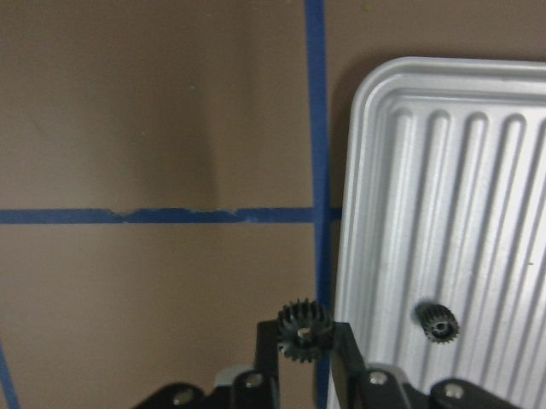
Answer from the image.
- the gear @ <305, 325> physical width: 2.0cm
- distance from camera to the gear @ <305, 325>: 14.8cm
